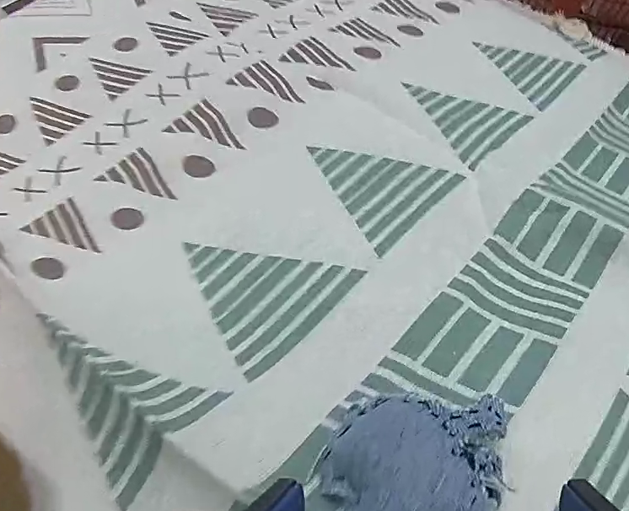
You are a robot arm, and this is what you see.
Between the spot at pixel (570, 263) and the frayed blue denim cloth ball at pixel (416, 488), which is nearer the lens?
the frayed blue denim cloth ball at pixel (416, 488)

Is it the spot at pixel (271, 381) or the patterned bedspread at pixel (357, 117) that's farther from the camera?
the patterned bedspread at pixel (357, 117)

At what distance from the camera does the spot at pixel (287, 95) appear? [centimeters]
around 34.0 centimeters

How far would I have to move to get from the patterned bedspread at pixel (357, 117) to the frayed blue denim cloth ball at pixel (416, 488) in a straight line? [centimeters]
around 21.3 centimeters

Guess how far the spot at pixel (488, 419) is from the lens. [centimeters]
around 18.8 centimeters

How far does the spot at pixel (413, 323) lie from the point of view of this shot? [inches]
around 9.6 inches

